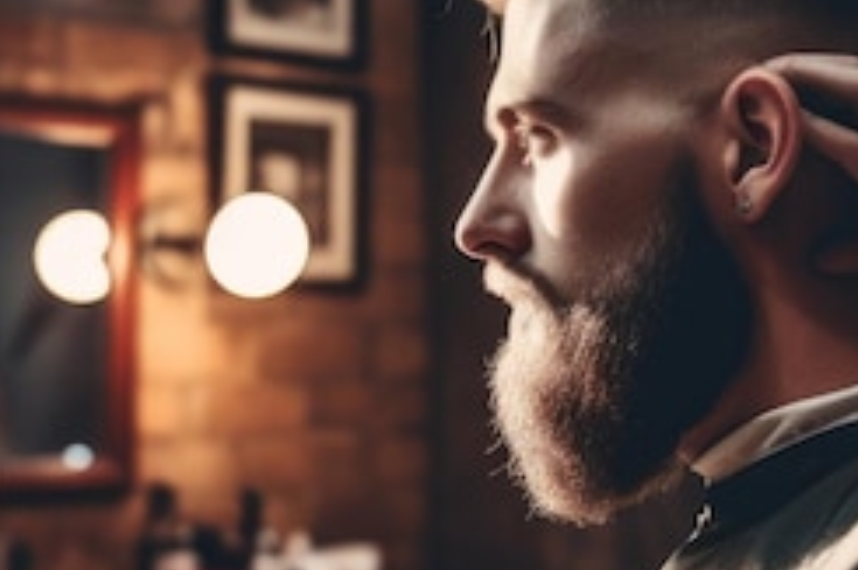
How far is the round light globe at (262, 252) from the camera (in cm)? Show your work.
Endpoints: (256, 191), (256, 298)
Physical span ~ 22.5 cm
Span in pixels = 298 - 191 = 107 px
Focal length ~ 1550 px
Depth = focal length * physical span / span in pixels = 1550 * 22.5 / 107 = 325.9 cm
